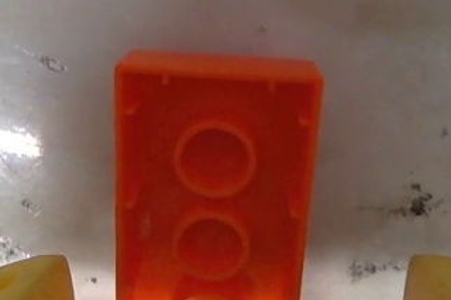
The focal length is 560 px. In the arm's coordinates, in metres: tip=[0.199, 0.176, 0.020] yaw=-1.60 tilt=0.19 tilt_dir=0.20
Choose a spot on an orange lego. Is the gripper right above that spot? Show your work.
Orange lego: at (217, 195)
Where the gripper would land: (239, 278)
Gap right in the picture ≈ -0.003 m
Gap up in the picture ≈ 0.017 m
Picture right, in the arm's axes = (cos(yaw), sin(yaw)) = (cos(-1.60), sin(-1.60)) = (-0.029, -1.000)
Picture up, in the arm's axes = (-sin(yaw), cos(yaw)) = (1.000, -0.029)
Move = gap right * picture right + gap up * picture up = -0.003 * (-0.029, -1.000) + 0.017 * (1.000, -0.029) = (0.017, 0.003) m
Target = tip + move = (0.199, 0.176) + (0.017, 0.003) = (0.216, 0.179) m
Length of the move = sqrt(0.017^2 + 0.003^2) = 0.017 m
Lined up (within 0.02 m)? 0.017 < 0.02, so yes
